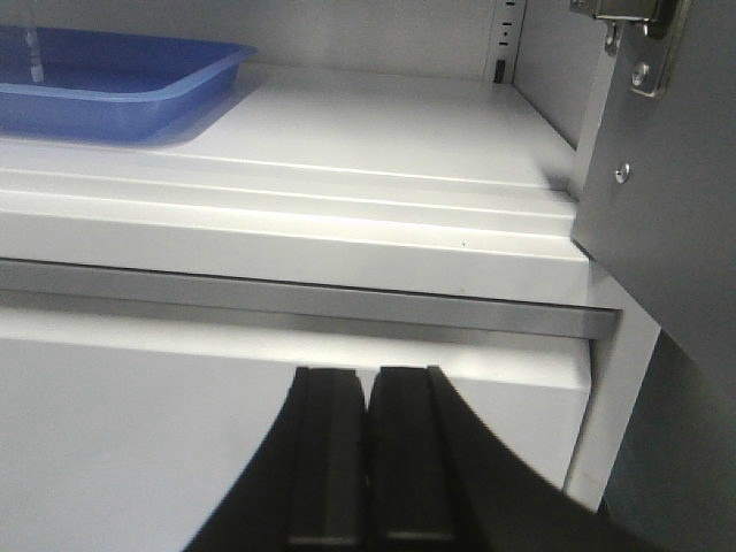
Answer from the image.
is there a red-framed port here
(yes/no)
no
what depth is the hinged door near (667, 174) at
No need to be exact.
The depth is 20 cm.
